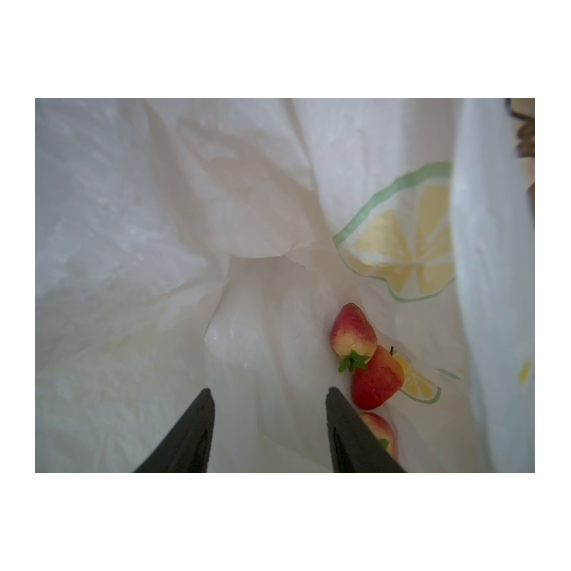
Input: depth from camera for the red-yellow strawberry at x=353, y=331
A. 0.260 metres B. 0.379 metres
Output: A.
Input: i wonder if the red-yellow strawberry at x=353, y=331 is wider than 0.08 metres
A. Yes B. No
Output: B.
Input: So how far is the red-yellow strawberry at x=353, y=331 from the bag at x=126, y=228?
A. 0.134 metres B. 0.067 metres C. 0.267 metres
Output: C.
